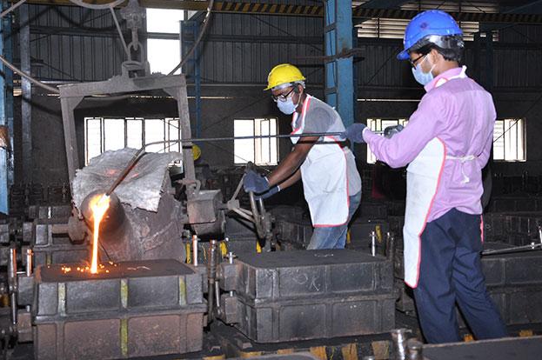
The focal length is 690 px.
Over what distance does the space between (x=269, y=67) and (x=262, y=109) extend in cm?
128

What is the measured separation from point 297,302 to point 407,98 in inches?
726

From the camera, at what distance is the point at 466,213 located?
3508mm

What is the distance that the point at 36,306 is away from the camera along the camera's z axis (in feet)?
11.1

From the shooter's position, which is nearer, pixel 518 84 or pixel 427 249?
pixel 427 249

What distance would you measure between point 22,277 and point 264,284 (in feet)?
4.24

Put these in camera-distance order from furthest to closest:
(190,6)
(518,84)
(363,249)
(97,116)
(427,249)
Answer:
1. (518,84)
2. (97,116)
3. (190,6)
4. (363,249)
5. (427,249)

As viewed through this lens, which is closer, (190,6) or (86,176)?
(86,176)

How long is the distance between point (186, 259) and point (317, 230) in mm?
992

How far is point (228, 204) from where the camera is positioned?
451 centimetres

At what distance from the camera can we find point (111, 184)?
14.0 ft

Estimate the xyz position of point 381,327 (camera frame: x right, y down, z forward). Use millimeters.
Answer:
(626, 835, 3900)

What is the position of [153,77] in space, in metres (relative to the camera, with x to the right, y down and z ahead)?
(-0.80, -0.70, 4.67)

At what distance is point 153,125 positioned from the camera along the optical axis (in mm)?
19552

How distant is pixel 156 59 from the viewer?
1910cm

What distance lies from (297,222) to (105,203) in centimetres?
280

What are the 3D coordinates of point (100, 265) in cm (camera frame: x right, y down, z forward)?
(-97, 49, 388)

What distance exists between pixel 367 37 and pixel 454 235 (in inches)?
710

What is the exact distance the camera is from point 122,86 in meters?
4.63

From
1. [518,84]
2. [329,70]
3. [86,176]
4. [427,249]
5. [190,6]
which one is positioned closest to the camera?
[427,249]

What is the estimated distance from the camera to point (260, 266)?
3.75m

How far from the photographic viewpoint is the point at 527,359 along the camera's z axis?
2127 mm

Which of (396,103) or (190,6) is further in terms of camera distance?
(396,103)
